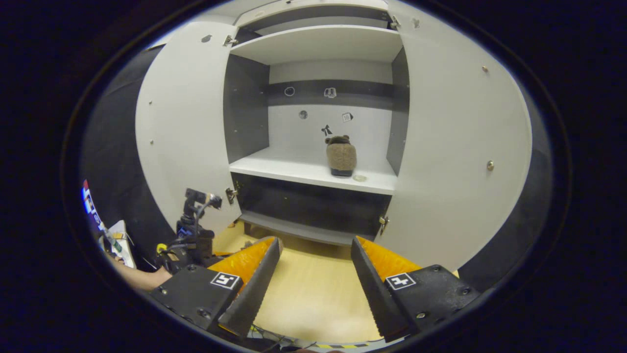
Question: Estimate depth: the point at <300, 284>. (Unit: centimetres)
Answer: ~35.6 cm.

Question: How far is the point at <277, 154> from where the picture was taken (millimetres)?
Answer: ~553 mm.

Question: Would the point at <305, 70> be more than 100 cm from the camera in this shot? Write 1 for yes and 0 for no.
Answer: 0

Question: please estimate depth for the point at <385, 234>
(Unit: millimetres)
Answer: ~331 mm.

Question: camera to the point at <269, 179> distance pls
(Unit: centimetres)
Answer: ~64.5 cm.

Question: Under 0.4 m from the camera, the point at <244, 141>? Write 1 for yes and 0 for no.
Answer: 0

